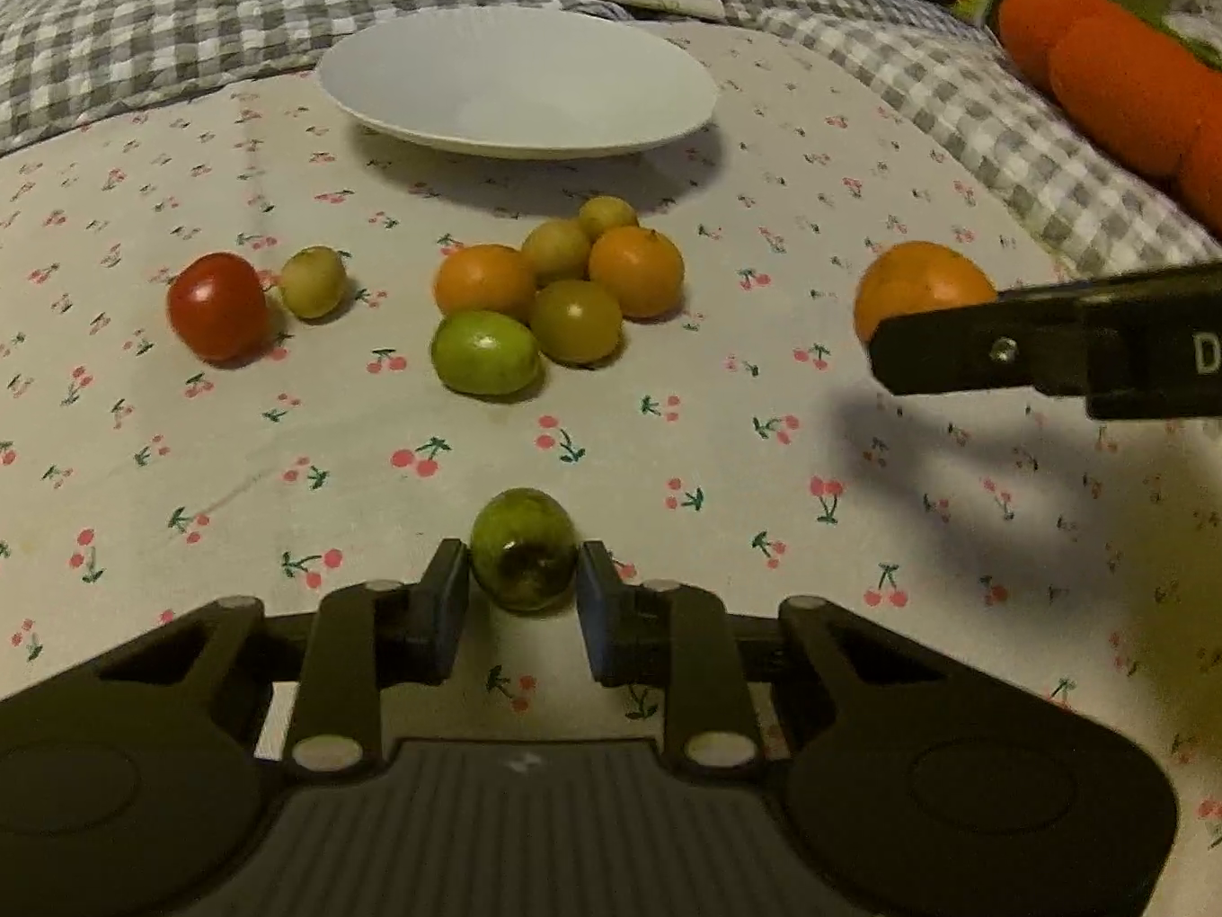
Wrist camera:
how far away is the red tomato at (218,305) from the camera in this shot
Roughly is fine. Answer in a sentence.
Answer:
Seen from the camera, the red tomato at (218,305) lies at a depth of 214 mm.
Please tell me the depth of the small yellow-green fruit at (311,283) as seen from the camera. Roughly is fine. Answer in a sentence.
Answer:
The small yellow-green fruit at (311,283) appears at a camera distance of 235 mm.
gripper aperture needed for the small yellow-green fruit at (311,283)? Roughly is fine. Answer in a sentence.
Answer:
The small yellow-green fruit at (311,283) measures 26 mm across.
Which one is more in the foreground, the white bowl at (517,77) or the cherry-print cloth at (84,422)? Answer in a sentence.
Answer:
Looking at the white bowl at (517,77) and the cherry-print cloth at (84,422), what sits nearer the lens is the cherry-print cloth.
